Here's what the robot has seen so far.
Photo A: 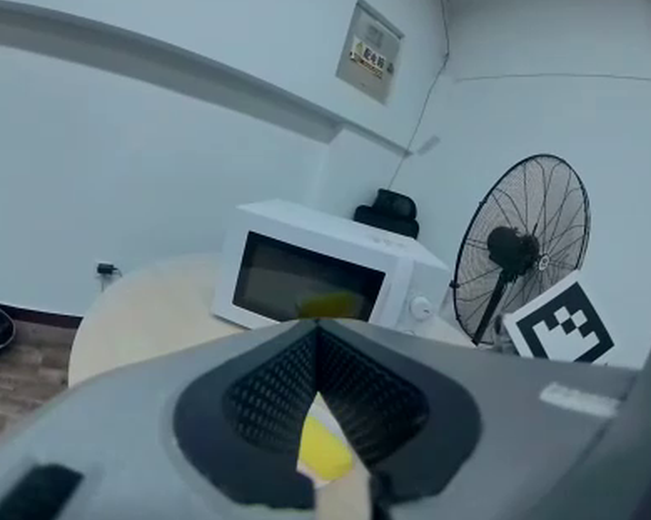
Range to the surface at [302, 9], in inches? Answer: around 33.7 in
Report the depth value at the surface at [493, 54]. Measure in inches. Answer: around 48.1 in
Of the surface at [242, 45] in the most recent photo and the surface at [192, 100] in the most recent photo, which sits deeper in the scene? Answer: the surface at [192, 100] in the most recent photo
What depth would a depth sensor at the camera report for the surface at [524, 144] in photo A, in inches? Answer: around 47.3 in
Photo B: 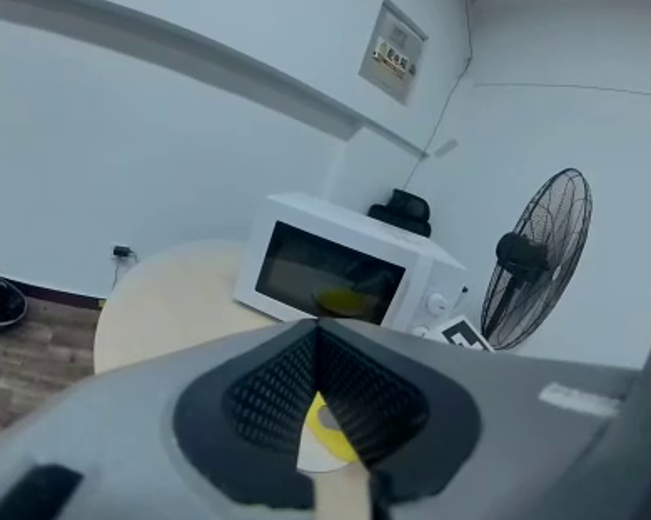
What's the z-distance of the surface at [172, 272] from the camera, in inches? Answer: around 21.8 in
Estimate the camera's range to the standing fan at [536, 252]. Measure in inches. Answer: around 33.4 in
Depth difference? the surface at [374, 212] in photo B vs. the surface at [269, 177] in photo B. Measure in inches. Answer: around 11.4 in
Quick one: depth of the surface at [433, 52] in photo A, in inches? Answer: around 57.5 in
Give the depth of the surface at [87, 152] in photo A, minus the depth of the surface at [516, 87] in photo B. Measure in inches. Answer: -18.3 in
